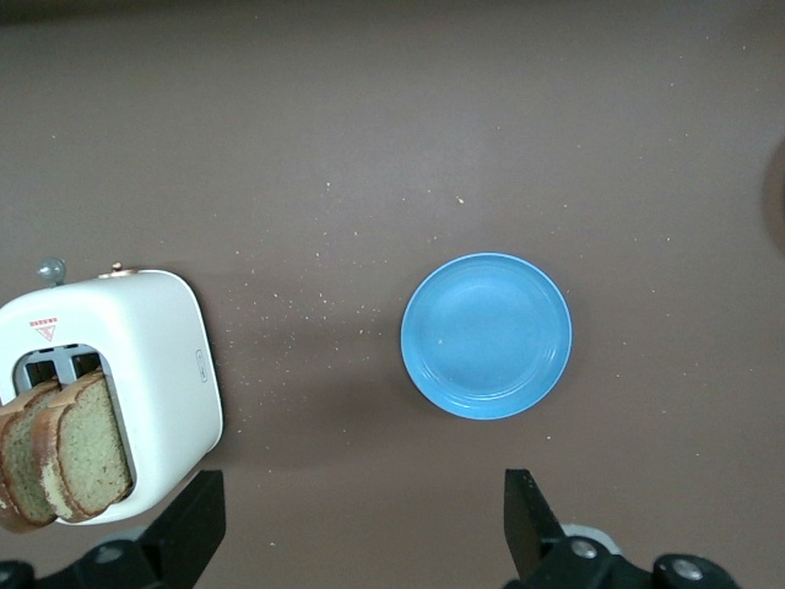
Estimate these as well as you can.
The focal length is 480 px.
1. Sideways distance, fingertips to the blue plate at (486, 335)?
0.116 m right
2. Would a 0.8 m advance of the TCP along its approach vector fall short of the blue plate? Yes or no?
no
